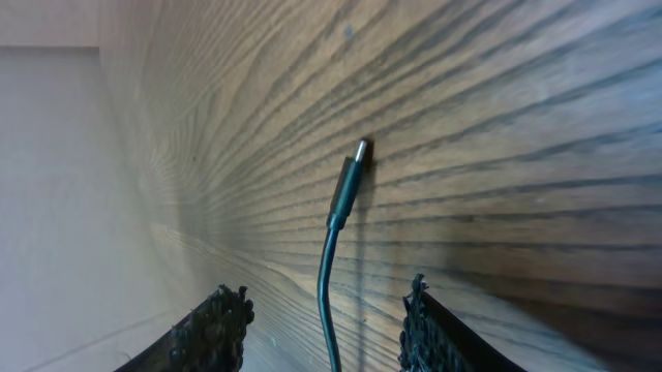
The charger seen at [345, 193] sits 119 mm from the camera.
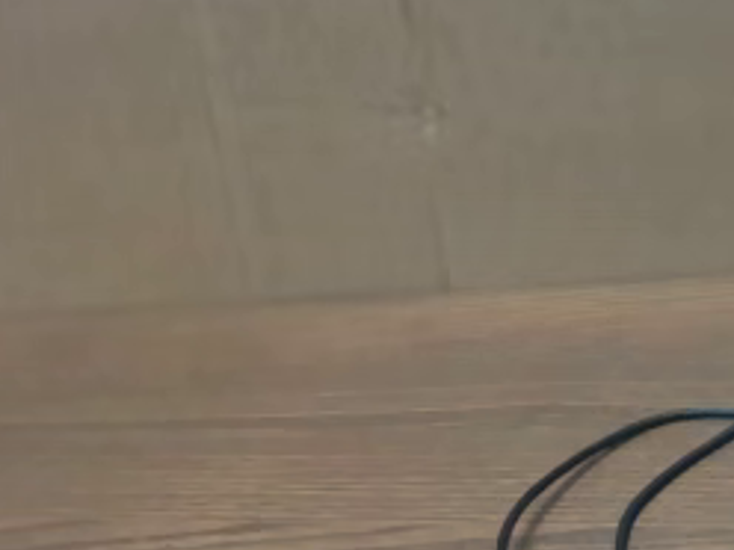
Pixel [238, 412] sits 558 mm from the camera.
